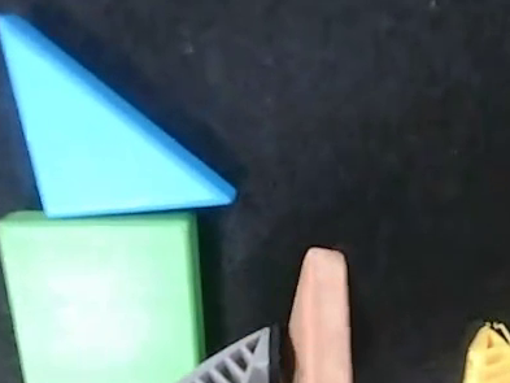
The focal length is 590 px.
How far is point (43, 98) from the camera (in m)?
0.098
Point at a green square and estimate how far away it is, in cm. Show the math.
Position in the image: (103, 290)
Edge pixels: (9, 301), (200, 301)
Size in the image = 200 − 9 = 191 px
True size ≈ 3.5 cm
Depth = focal length × true size / size in the image = 590 × 3.5 / 191 = 10.8 cm
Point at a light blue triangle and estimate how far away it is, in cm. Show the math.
Position in the image: (103, 160)
Edge pixels: (42, 200), (122, 99)
Size in the image = √((122 − 42)² + (200 − 99)²) = 129 px
True size ≈ 2.3 cm
Depth = focal length × true size / size in the image = 590 × 2.3 / 129 = 10.5 cm
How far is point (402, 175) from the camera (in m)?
0.109
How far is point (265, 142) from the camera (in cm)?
10.7
